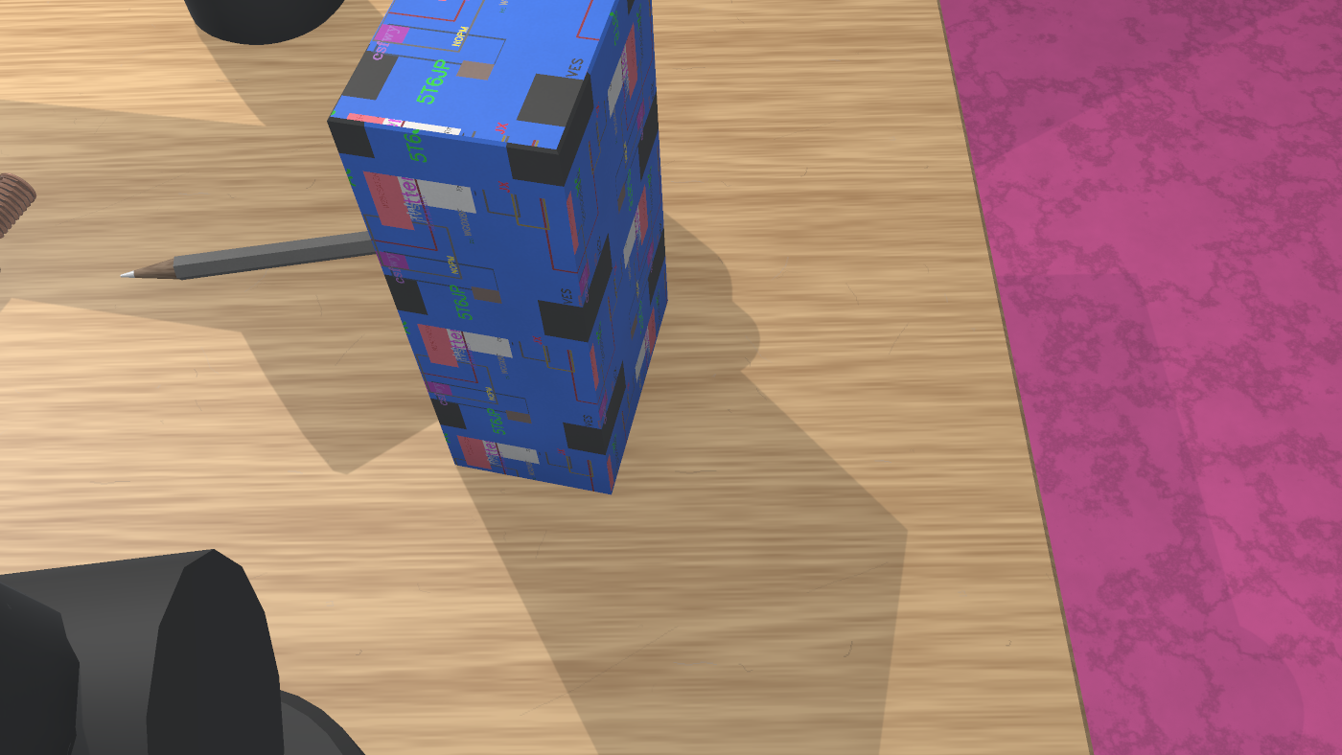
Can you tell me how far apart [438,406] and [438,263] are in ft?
0.261

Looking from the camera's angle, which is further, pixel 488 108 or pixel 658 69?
pixel 658 69

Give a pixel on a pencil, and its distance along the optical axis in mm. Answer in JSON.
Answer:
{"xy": [259, 257], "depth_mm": 466}

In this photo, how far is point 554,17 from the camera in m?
0.297

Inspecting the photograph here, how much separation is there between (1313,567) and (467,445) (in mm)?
1172

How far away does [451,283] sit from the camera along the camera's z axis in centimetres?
32.4

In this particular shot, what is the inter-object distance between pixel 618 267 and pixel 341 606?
149 mm

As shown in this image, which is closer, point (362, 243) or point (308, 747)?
point (308, 747)

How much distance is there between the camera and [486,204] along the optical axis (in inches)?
11.50

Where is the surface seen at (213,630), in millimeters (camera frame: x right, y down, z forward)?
(-94, 52, 238)

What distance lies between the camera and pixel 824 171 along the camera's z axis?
49.4cm

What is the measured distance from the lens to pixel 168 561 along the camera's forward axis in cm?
23.5

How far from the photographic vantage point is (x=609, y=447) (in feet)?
1.282

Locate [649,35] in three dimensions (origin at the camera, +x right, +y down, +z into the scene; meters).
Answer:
(-0.006, -0.101, 0.344)

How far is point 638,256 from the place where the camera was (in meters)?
0.385

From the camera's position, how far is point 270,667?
0.889 feet

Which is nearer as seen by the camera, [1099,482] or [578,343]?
[578,343]

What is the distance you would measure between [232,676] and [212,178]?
1.036 feet
